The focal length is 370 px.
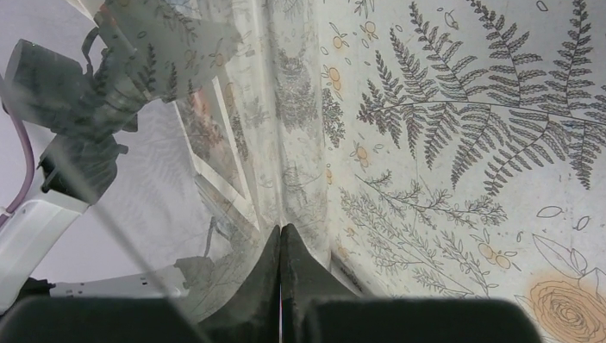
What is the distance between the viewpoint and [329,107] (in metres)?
0.29

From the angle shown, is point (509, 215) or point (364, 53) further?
point (364, 53)

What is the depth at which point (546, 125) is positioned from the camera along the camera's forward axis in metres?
0.16

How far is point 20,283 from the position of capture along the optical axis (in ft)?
1.37

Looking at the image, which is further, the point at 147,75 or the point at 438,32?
the point at 147,75

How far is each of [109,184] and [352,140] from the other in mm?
297

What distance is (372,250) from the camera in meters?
0.32

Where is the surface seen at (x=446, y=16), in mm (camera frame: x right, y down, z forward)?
(67, -72, 178)

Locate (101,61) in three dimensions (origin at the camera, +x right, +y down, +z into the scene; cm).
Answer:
(-19.3, -10.5, 34.7)

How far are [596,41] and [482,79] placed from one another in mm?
45

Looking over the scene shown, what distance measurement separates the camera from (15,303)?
440 mm

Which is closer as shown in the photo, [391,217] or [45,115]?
[391,217]

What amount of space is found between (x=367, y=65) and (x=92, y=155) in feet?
1.02

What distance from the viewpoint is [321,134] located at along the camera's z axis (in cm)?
31.3

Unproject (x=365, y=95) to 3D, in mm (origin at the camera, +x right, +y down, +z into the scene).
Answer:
(41, -50, 249)

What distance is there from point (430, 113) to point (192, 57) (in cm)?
21.3

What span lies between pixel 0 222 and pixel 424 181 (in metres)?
0.45

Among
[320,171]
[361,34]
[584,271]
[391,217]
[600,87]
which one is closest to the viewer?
[600,87]

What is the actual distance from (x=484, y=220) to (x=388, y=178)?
0.07 m

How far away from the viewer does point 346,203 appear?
12.88 inches

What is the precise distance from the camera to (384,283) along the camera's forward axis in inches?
13.00

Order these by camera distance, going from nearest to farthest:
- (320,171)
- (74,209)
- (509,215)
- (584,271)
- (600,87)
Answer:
1. (600,87)
2. (584,271)
3. (509,215)
4. (320,171)
5. (74,209)

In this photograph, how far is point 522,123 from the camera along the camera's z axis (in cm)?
16.9
